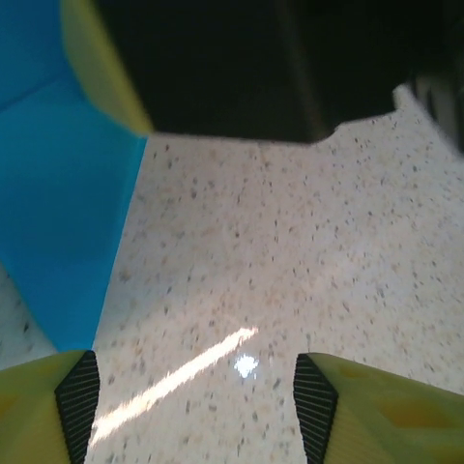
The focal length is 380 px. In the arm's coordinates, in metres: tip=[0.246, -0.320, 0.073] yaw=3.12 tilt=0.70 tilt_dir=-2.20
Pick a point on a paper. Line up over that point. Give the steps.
Paper: pixel (27, 193)
Where the gripper would land: (129, 328)
Error right in the image ≈ -0.039 m
Error up in the image ≈ 0.050 m
Image right, in the arm's axes = (cos(yaw), sin(yaw)) = (cos(3.12), sin(3.12)) = (-1.000, 0.022)
Image up, in the arm's axes = (-sin(yaw), cos(yaw)) = (-0.022, -1.000)
Move = error right × image right + error up × image up = -0.039 × (-1.000, 0.022) + 0.050 × (-0.022, -1.000) = (0.038, -0.051) m
Target = tip + move = (0.246, -0.320) + (0.038, -0.051) = (0.284, -0.371) m
Distance to move = √(0.038² + (-0.051)²) = 0.064 m
Already lined up (within 0.02 m)? 0.064 ≥ 0.02, so no
